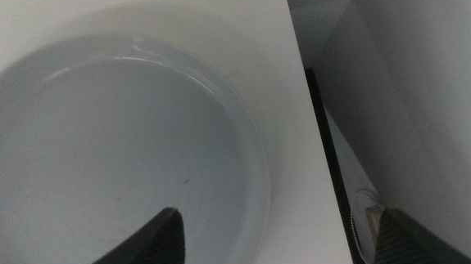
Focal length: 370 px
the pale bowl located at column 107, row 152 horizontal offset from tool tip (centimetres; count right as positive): -10
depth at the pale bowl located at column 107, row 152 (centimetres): 23
